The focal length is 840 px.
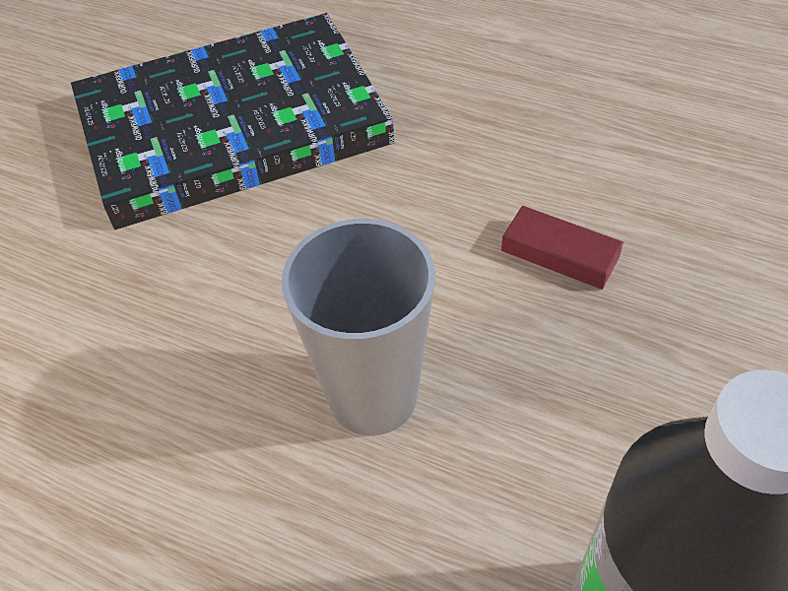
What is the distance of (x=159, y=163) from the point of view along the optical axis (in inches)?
20.91

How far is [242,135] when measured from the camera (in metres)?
0.544

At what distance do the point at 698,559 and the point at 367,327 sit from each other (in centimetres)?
22.8

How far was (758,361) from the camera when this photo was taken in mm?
448

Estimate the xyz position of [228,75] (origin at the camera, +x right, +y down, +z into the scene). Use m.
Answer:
(-0.115, -0.153, 0.582)

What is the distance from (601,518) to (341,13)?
19.20 inches

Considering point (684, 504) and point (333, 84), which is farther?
point (333, 84)

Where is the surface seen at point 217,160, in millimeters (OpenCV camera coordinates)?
(-112, -86, 530)

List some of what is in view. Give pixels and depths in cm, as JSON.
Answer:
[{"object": "block", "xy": [561, 246], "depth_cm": 48.3}]

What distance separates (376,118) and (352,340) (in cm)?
24.3

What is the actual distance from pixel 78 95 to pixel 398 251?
0.311m

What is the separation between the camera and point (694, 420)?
0.852ft

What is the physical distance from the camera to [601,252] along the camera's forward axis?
47.9 cm

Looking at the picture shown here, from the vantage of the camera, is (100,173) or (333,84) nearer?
(100,173)

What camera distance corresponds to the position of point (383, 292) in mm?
414

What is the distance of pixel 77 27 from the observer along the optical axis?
661 millimetres

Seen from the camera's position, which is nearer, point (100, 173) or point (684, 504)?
point (684, 504)

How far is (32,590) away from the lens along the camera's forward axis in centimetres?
39.0
